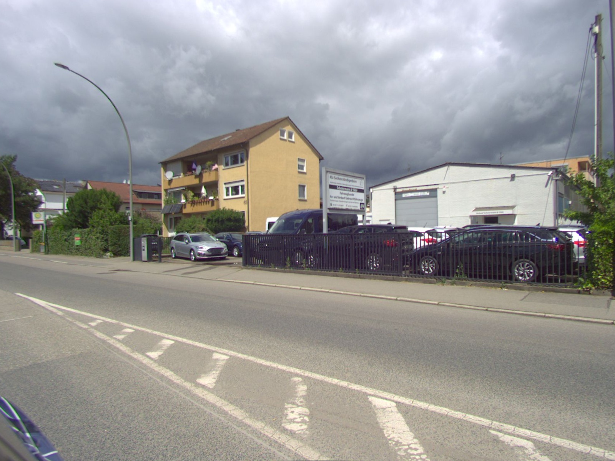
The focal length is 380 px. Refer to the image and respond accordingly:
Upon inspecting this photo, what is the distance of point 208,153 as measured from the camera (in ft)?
120

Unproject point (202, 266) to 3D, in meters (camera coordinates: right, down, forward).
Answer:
(-4.80, 1.62, 17.84)

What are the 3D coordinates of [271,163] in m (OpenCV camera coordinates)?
(-3.30, -6.05, 35.76)

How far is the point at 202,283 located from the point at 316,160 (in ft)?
98.0

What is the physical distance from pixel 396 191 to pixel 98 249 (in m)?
23.6

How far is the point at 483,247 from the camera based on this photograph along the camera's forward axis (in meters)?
9.59

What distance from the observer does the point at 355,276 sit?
12052 millimetres

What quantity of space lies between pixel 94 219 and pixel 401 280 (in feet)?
71.6

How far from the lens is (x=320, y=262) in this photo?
13324mm

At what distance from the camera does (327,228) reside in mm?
13715

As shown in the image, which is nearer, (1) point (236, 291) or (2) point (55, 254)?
(1) point (236, 291)

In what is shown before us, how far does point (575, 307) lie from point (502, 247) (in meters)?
3.03

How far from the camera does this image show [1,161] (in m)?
47.6

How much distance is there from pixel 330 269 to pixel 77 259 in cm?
2125

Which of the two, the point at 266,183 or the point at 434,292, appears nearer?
the point at 434,292

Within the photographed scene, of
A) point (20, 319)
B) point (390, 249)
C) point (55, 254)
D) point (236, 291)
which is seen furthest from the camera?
point (55, 254)

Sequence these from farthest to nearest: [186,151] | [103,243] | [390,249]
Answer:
1. [186,151]
2. [103,243]
3. [390,249]

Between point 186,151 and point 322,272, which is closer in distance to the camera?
point 322,272

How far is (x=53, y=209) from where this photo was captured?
7723cm

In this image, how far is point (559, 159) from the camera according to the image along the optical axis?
47.8 m

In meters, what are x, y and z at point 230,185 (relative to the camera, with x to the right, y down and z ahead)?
(-7.06, -4.03, 35.73)

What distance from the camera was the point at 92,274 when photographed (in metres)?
16.6

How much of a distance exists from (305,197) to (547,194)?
70.7 ft
